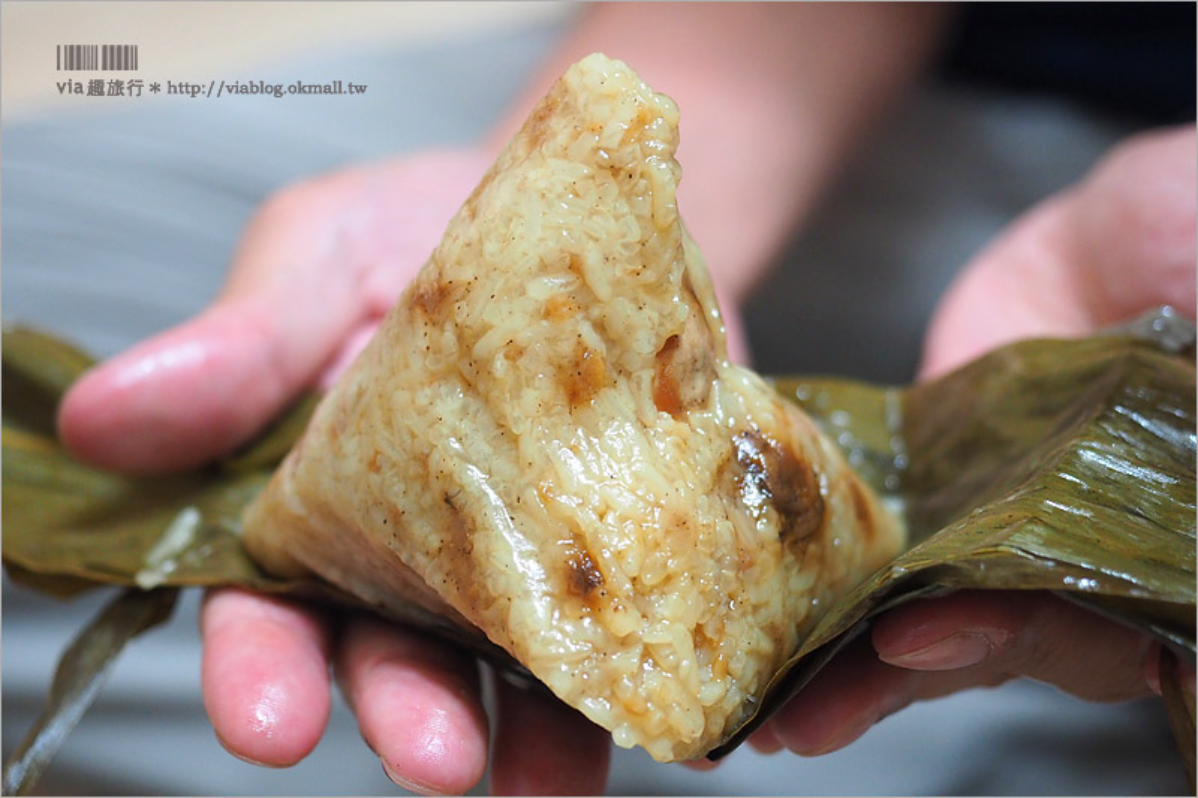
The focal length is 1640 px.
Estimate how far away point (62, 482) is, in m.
0.305
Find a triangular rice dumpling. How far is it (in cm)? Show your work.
Location: (581, 443)
Endpoints: (479, 186), (701, 755)
Size in the image = √((701 - 479)² + (755 - 186)²) = 611 px
Physical size ≈ 8.5 cm
Distance from the camera = focal length × physical size / size in the image = 1640 × 8.5 / 611 = 22.8 cm
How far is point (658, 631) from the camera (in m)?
0.223
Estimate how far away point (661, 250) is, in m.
0.228
